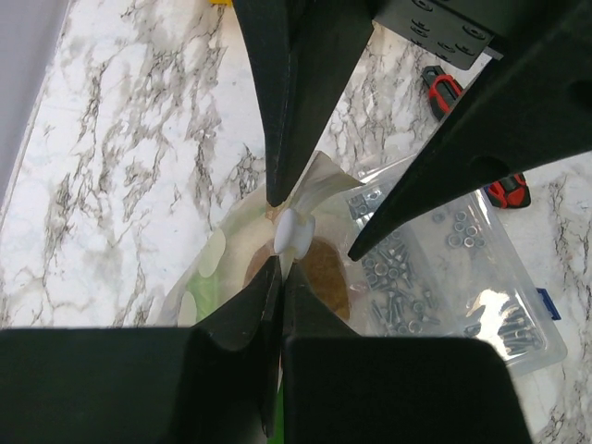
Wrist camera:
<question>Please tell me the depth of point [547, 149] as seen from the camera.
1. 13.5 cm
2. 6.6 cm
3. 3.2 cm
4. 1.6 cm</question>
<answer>2</answer>
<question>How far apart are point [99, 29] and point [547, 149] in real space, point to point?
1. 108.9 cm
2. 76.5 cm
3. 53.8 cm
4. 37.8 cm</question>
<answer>3</answer>
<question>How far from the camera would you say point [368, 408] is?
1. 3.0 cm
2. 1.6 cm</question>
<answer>1</answer>
